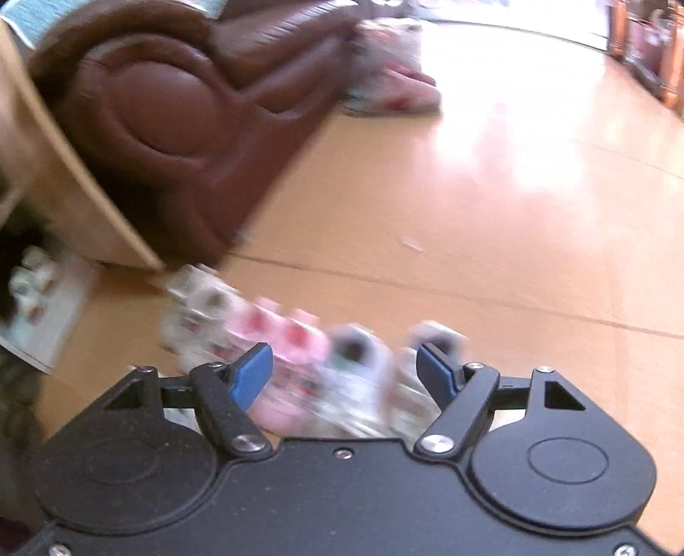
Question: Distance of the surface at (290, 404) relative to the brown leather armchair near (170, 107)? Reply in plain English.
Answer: The straight-line distance between the brown leather armchair near (170, 107) and the surface at (290, 404) is 39.5 cm.

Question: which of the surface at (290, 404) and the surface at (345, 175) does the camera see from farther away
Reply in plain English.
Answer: Comparing the surface at (345, 175) and the surface at (290, 404), the more distant object is the surface at (345, 175).

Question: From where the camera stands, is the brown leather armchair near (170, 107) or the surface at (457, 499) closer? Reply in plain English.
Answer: Looking at the brown leather armchair near (170, 107) and the surface at (457, 499), the camera sits closer to the surface at (457, 499).

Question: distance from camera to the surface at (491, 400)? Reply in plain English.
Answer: Looking through the camera, the surface at (491, 400) is about 7.8 cm away.

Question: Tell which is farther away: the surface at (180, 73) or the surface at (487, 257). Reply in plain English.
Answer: Of the surface at (180, 73) and the surface at (487, 257), the one with the larger depth is the surface at (487, 257).

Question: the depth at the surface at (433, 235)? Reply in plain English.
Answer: The z-distance from the camera to the surface at (433, 235) is 47.6 cm.

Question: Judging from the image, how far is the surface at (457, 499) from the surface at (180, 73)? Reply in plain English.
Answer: The Euclidean distance from the surface at (457, 499) to the surface at (180, 73) measures 47.3 cm.

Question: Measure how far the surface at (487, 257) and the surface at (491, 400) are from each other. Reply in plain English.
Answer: Going straight from the surface at (487, 257) to the surface at (491, 400) covers 39.9 cm.

